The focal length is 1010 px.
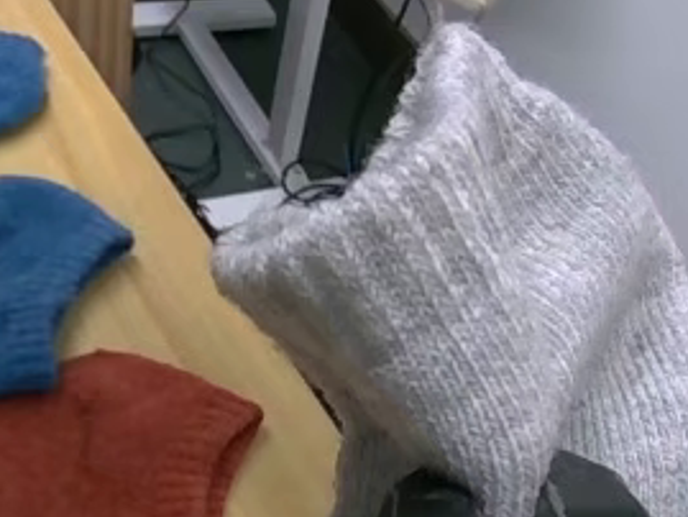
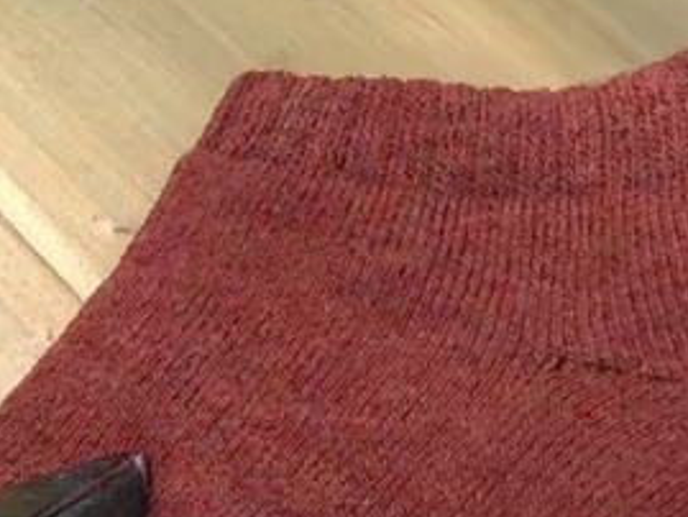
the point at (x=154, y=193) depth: 5.4 inches
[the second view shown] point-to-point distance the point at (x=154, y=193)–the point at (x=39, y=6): 1.5 inches
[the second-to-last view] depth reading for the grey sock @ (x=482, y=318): 3.4 inches
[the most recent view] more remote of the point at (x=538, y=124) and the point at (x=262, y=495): the point at (x=538, y=124)
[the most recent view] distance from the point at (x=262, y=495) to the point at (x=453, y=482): 0.8 inches
